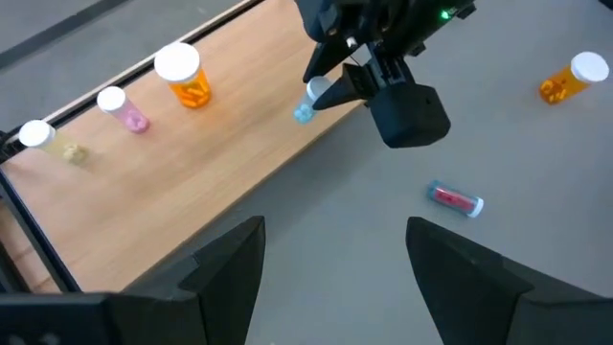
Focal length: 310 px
> To point directly at the white cap at [177, 57], which way does the arm need to shift in the wrist camera view, upward or downward?
Go up to aim at the white cap at [177, 57].
> In image terms, is the white cap at [177, 57] left of the end effector? (Y/N)
Y
> is the pink bottle at [116, 104] left of the jaws
(Y/N)
Y
> How far does the arm still need to advance before the fingertips are even with the white cap at [177, 57]?
Something like 9.4 inches.
> Along the direction of approach, how far does the pink bottle at [116, 104] lie ahead of the tips?
8.2 inches more.
